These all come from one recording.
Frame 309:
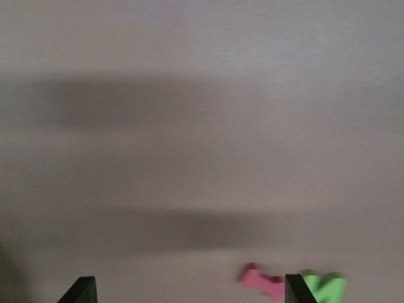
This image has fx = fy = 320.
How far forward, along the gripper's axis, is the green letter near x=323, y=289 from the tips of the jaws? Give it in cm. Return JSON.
{"result_cm": 6.4}
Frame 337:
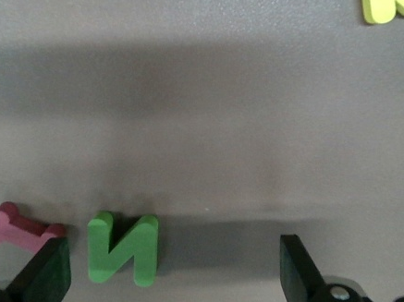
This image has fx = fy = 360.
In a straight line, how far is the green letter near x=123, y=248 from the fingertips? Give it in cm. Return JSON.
{"result_cm": 2.4}
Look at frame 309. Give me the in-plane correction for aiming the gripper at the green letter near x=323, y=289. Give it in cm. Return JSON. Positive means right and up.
{"right_cm": 9.3, "up_cm": -4.0}
